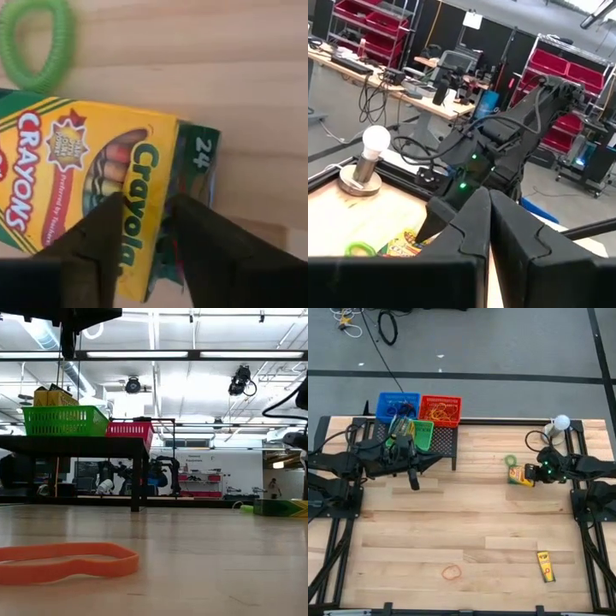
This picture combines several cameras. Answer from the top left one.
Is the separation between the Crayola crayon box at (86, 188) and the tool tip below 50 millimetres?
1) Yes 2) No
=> 1
